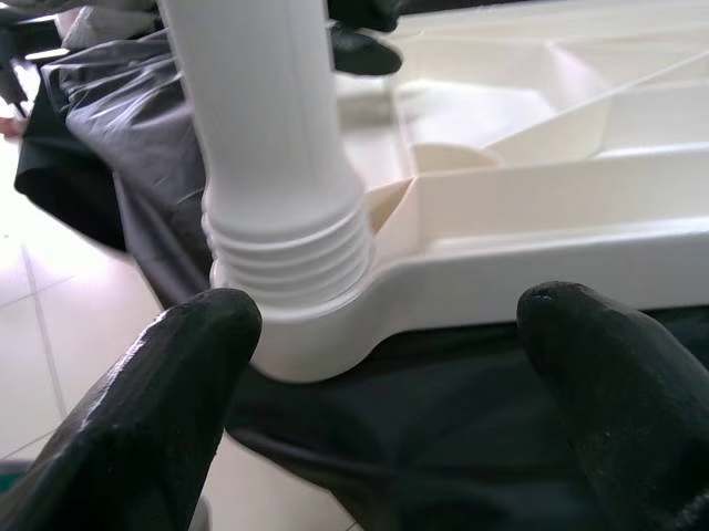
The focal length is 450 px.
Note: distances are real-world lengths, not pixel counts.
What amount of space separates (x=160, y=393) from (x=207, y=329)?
0.02 metres

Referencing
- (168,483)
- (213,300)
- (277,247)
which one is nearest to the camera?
(168,483)

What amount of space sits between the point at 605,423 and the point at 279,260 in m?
0.09

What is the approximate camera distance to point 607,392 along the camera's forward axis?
71mm

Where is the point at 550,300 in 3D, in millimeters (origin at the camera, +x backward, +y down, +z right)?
(-89, 8, 39)

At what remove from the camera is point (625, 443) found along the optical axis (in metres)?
0.07

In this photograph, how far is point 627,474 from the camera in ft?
0.21

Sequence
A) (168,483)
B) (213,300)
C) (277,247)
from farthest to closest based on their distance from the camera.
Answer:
(277,247), (213,300), (168,483)

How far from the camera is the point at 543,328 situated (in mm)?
90

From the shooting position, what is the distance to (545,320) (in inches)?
3.51

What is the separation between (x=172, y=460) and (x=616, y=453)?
0.216 feet

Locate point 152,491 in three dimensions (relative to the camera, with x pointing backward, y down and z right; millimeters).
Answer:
(-60, 31, -27)

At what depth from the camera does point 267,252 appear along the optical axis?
0.13 m

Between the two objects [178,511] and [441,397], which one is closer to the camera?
[178,511]

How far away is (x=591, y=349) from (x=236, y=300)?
0.217 ft

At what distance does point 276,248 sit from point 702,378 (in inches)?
3.87

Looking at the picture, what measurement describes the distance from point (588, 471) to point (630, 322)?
1.11 inches

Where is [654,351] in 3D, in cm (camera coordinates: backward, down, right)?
(-6.7, 1.4, 4.5)

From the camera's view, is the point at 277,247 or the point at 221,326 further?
the point at 277,247

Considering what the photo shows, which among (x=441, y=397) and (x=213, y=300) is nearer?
(x=213, y=300)

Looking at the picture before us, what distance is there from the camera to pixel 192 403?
0.229 feet

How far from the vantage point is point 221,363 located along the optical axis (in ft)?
0.27

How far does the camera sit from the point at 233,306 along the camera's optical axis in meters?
0.09
